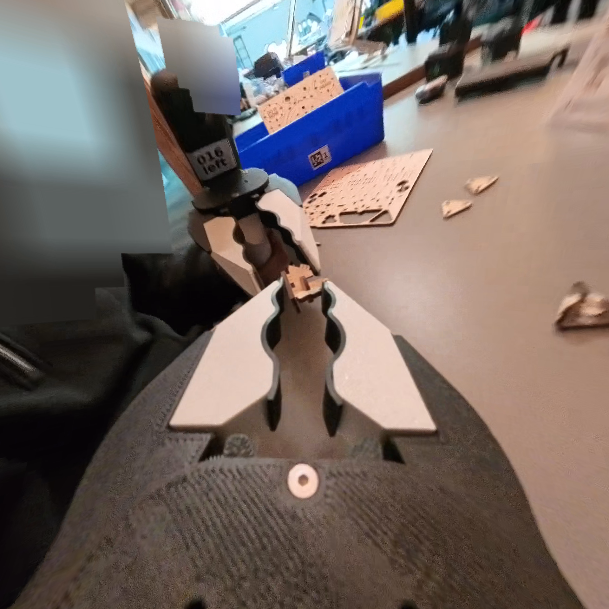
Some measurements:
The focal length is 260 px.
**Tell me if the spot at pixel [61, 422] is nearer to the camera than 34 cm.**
Yes.

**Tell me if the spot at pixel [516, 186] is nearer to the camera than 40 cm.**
Yes.

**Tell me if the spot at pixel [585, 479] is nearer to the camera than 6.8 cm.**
No.

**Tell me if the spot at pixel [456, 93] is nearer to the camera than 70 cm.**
Yes.

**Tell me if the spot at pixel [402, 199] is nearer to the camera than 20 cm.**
No.

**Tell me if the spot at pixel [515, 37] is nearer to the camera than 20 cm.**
No.

